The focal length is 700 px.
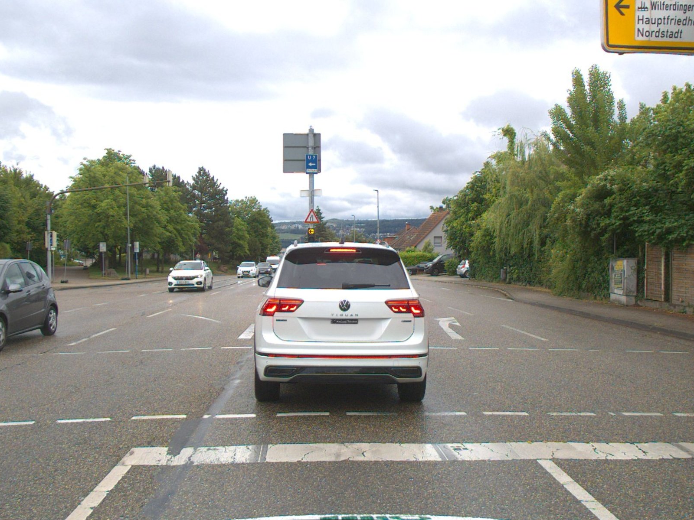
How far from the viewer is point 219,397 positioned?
25.2 feet

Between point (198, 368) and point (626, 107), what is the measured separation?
809 inches

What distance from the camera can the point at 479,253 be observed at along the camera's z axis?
48146mm

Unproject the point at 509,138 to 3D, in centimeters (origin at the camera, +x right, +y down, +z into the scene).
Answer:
(975, -694, 4199)

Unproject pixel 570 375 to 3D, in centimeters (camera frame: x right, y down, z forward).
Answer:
(295, 146, 931)

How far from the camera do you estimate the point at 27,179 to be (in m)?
68.1

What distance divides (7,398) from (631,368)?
8.28 metres

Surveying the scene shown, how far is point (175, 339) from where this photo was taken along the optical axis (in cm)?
1342

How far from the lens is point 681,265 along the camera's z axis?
1968 centimetres

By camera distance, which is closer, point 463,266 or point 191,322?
point 191,322

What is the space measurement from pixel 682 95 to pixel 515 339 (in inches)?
686

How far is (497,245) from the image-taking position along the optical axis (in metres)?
35.9

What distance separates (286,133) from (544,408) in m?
31.1

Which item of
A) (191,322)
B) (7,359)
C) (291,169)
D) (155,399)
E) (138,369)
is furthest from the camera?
(291,169)

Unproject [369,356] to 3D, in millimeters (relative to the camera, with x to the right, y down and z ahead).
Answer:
(209, 874, 6650)

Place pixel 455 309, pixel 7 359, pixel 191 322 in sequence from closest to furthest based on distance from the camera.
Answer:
1. pixel 7 359
2. pixel 191 322
3. pixel 455 309

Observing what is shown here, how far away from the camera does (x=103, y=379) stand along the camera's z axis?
8.92 metres

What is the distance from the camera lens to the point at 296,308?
672cm

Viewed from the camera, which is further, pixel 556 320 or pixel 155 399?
pixel 556 320

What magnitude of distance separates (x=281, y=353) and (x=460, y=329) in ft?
30.1

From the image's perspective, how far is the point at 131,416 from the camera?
7008 mm

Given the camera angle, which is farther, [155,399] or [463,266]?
[463,266]

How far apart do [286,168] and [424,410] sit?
3103cm
